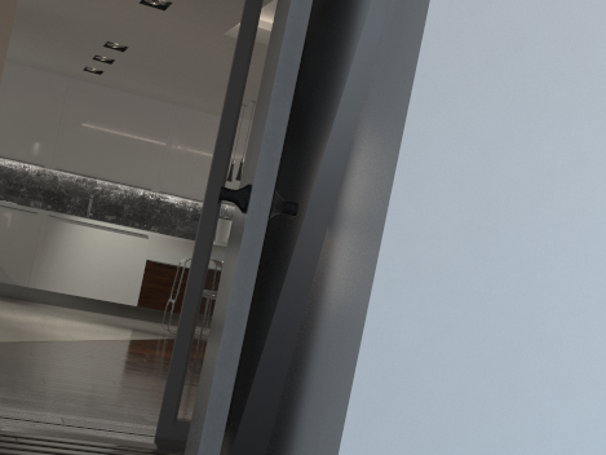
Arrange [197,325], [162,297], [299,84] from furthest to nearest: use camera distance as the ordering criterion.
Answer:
[162,297], [197,325], [299,84]

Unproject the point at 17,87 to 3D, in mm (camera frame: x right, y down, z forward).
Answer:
(-3020, -1504, 13387)

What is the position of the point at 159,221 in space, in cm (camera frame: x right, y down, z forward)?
(-165, -6, 1411)

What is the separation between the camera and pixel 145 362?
866cm

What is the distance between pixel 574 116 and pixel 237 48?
3779 millimetres

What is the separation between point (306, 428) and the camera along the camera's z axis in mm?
2126

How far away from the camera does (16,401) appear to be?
5690 millimetres

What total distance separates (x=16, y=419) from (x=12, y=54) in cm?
815

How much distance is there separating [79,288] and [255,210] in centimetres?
1121

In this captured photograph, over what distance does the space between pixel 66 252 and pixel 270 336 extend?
35.4ft

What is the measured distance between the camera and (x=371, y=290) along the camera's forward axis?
1683 mm

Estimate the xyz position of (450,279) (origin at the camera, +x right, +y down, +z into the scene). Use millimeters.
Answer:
(218, 78, 1695)

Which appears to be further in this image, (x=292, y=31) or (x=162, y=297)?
(x=162, y=297)

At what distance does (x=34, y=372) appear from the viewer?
6.90m

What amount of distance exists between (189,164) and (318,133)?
449 inches

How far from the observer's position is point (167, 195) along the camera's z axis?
1412 centimetres

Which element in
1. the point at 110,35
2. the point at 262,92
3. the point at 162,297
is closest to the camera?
the point at 262,92

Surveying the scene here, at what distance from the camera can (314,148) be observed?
2551 mm

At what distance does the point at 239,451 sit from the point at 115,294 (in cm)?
1060

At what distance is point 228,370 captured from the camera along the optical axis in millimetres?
2250

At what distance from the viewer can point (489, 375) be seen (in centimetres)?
170

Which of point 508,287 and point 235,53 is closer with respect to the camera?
point 508,287

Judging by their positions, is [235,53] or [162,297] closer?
[235,53]
